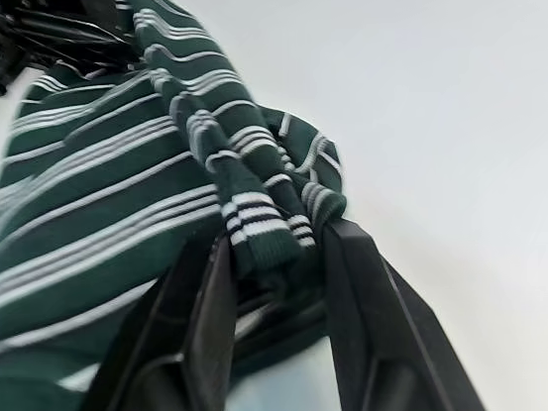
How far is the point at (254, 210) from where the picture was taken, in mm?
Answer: roughly 81 mm
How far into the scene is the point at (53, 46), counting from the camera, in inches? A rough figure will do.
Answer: roughly 7 in
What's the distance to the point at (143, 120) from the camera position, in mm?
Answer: roughly 147 mm
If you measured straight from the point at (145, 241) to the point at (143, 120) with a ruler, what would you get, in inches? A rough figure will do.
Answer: roughly 3 in
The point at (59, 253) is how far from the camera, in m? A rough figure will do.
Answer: roughly 0.11 m
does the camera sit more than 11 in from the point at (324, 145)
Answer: no
